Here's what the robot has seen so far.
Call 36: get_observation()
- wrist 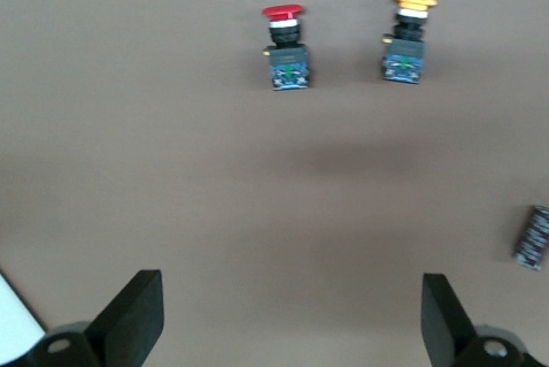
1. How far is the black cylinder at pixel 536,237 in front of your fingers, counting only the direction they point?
279 mm
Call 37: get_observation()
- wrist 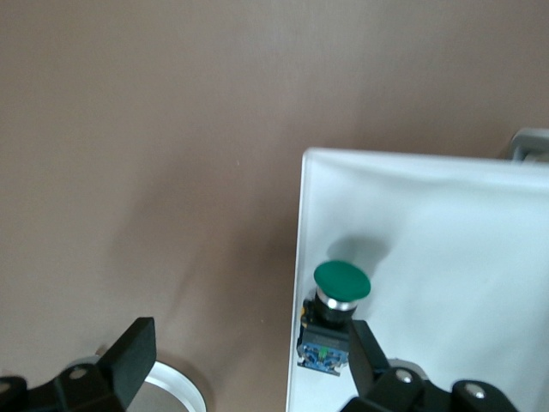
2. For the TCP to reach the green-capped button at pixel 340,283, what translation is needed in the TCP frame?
Right by 54 mm, up by 3 mm, forward by 56 mm
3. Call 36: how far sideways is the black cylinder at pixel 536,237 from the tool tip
Right by 231 mm
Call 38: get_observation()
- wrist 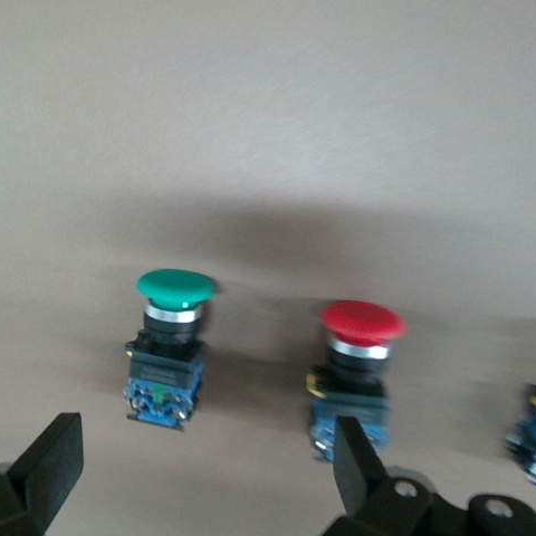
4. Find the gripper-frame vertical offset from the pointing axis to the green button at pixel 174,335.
Up by 21 mm
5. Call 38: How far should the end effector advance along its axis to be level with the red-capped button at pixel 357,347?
40 mm
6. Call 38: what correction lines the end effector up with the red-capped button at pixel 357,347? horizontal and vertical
Right by 66 mm, up by 19 mm
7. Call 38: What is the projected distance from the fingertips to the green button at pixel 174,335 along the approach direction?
55 mm
